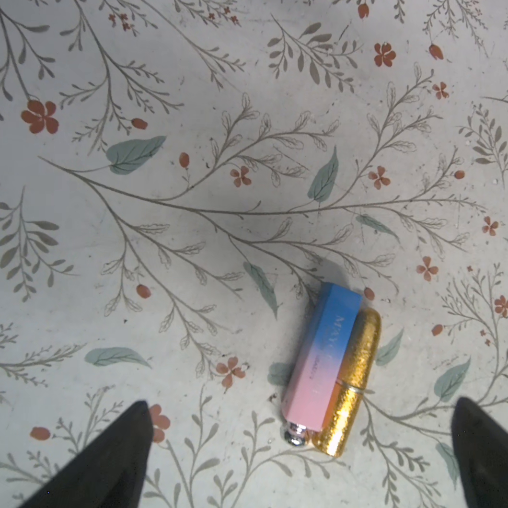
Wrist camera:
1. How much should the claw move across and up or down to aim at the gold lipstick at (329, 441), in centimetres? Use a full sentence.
The end effector points straight at the gold lipstick after shifting 1.6cm to the right and 8.0cm down.
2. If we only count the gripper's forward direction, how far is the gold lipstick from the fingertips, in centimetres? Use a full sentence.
The along-axis distance from the fingertips to the gold lipstick works out to 4.3cm.
